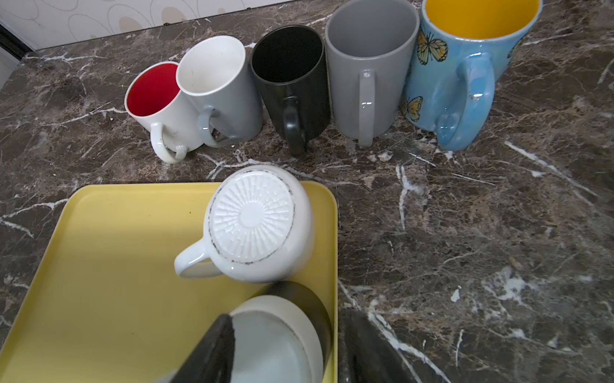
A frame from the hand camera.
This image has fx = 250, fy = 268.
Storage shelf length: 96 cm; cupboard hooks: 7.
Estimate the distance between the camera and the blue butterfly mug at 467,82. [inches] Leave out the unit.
7.9
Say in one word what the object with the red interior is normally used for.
Drinking
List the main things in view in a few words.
several mugs, yellow tray, marbled countertop
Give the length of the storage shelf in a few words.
96 cm
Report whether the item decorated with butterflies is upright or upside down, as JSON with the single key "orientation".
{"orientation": "upright"}
